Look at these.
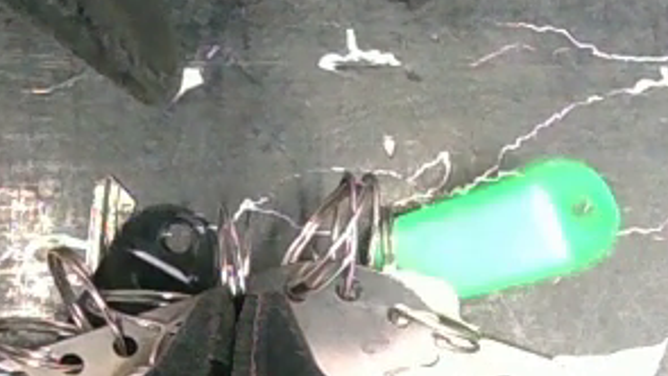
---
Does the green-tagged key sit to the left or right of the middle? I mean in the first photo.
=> right
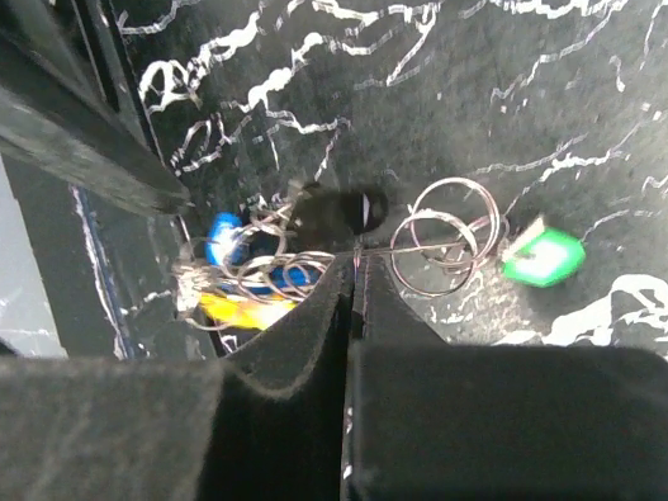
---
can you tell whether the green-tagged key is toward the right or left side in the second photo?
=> right
